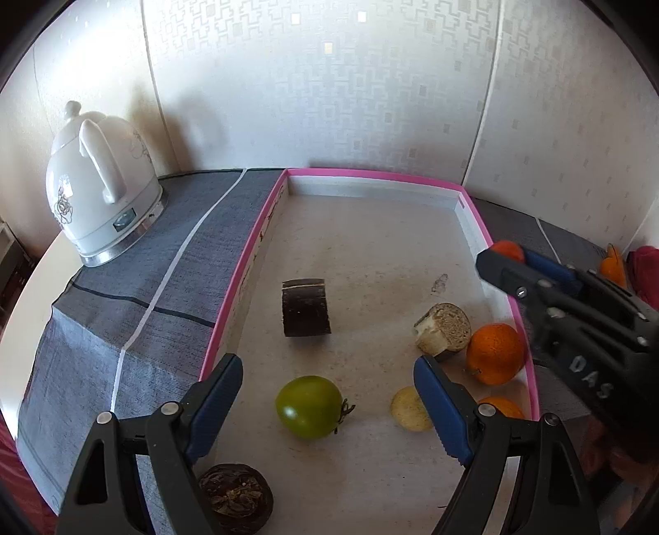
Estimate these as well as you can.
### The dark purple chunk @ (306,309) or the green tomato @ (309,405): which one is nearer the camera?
The green tomato

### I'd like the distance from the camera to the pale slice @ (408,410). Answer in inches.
4.5 inches

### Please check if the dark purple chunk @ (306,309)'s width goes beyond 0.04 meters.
No

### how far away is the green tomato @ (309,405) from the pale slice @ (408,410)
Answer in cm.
5.1 centimeters

